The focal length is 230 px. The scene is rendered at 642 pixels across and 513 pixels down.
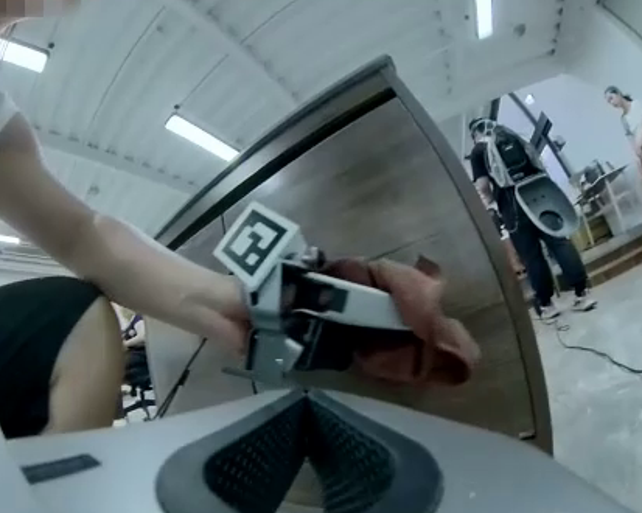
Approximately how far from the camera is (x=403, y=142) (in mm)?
291

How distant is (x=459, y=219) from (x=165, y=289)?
315mm

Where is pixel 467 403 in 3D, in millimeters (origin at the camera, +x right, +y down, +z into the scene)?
(161, 156, 204)

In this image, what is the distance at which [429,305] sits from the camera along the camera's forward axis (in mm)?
147

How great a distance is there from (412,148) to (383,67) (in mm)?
170

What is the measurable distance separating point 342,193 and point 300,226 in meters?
0.078

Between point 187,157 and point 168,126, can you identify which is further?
point 187,157

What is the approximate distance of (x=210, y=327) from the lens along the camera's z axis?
19.4cm

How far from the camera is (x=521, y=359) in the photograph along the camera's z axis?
0.187 metres

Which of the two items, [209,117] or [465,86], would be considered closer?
[209,117]

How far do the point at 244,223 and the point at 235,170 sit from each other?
29.3 cm

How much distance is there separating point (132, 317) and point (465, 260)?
255.8cm

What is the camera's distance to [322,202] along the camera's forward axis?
0.337 metres

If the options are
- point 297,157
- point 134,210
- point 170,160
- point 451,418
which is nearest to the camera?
point 451,418

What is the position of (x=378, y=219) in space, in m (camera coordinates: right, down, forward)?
(0.072, -0.046, 0.292)

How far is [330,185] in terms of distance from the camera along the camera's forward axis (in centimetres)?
33.5

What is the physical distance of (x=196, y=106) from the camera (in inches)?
84.63

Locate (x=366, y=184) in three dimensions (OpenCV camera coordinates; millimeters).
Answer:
(60, -97, 308)

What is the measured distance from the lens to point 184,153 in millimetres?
2650

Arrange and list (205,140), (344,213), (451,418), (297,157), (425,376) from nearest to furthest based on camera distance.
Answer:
(425,376)
(451,418)
(344,213)
(297,157)
(205,140)

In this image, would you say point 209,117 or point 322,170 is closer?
point 322,170

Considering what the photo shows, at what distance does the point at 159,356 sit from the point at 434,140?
714mm

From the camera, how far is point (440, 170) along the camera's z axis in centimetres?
26.3
